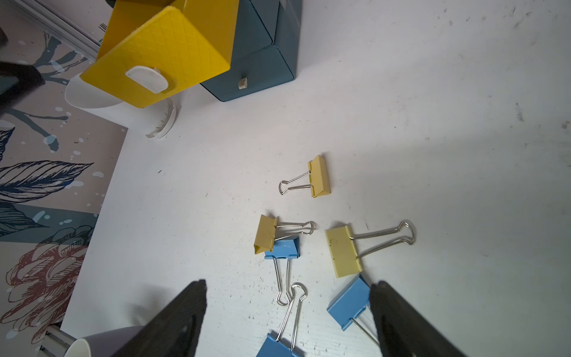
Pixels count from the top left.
From the wrist camera view, is the yellow clip at (320, 186) on the gripper's left side?
[a] Yes
[b] No
-> [b]
The gripper should point straight at the blue clip at (349, 304). How far must it move in each in-plane direction?
[a] right: 68 mm, up: 125 mm
[b] right: 68 mm, down: 125 mm
[c] left: 68 mm, down: 125 mm
[d] left: 68 mm, up: 125 mm
-> [b]
How far must the end effector move forward until its tips are level with the yellow clip at (320, 186)?
[a] 348 mm
[b] 180 mm
-> [b]
Quick one: depth of the blue clip at (349, 304)?
[a] 218 mm
[b] 462 mm
-> [a]
